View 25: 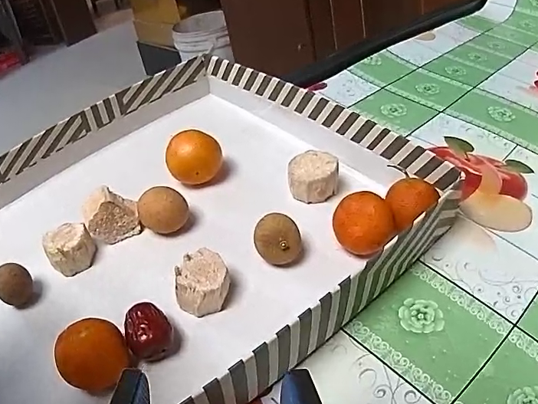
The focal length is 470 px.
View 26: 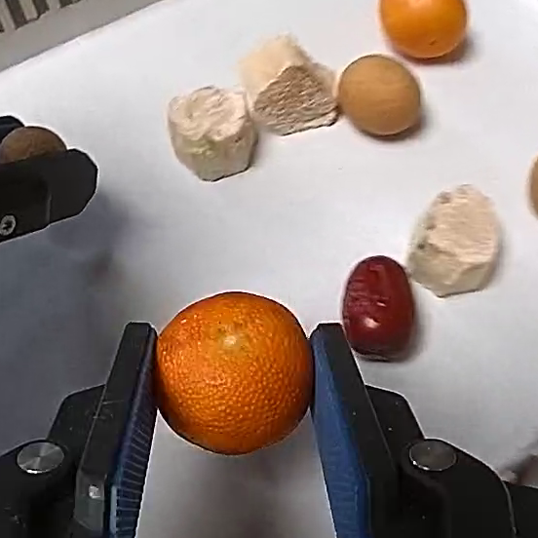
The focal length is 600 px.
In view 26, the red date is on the right.
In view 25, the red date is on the left.
